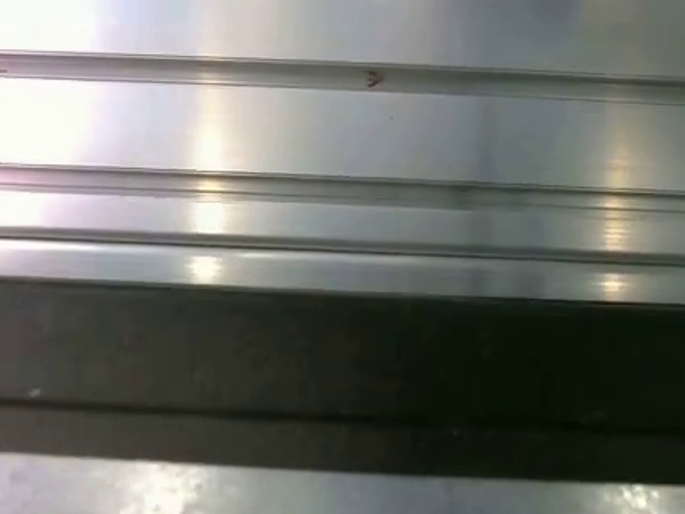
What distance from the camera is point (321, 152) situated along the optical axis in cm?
22.6

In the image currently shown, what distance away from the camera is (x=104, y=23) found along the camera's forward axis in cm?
22.6

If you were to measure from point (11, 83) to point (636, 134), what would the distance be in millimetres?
222

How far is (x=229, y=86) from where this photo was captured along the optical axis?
227 millimetres

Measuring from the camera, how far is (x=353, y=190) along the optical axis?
22.5 centimetres

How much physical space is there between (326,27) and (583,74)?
3.62 inches

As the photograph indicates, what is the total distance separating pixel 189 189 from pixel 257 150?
2.8 cm

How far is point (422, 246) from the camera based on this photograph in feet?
0.73

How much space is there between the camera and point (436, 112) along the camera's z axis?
0.22 metres

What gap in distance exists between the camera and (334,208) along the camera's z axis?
224 millimetres

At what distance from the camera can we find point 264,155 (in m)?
0.23

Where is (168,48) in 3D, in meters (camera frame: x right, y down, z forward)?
(-0.061, -0.073, 0.226)

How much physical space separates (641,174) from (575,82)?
0.04 m

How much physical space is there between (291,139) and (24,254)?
0.335ft

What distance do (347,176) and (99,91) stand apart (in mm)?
94

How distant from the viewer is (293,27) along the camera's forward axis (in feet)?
0.73

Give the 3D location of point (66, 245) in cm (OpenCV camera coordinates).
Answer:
(-9.7, -0.4, 22.8)

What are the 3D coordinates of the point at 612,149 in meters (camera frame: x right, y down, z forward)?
(0.095, -0.038, 0.218)
